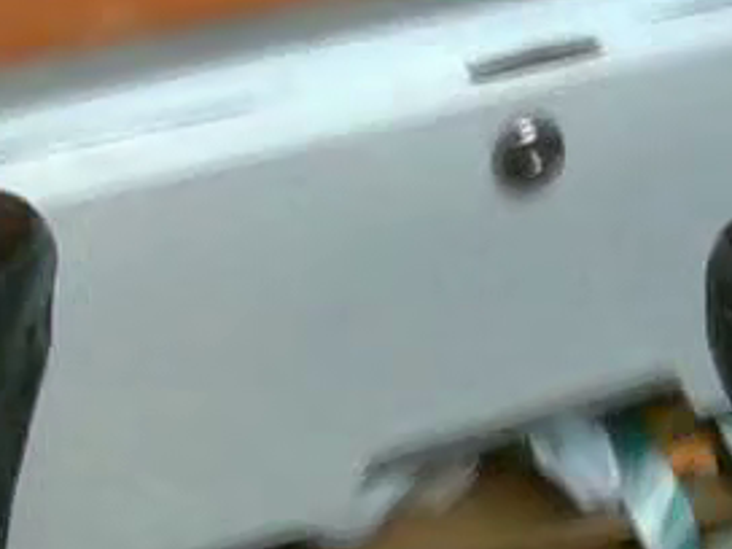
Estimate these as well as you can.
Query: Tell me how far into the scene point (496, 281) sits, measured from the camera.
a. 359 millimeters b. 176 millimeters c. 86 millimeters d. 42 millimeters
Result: a. 359 millimeters
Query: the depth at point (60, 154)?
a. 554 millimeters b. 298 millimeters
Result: b. 298 millimeters
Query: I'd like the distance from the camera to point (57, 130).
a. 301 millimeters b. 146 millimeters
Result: a. 301 millimeters
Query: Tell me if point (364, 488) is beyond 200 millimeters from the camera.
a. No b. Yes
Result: b. Yes
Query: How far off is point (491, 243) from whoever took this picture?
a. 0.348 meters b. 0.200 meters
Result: a. 0.348 meters
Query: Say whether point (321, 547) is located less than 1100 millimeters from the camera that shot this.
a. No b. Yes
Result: b. Yes
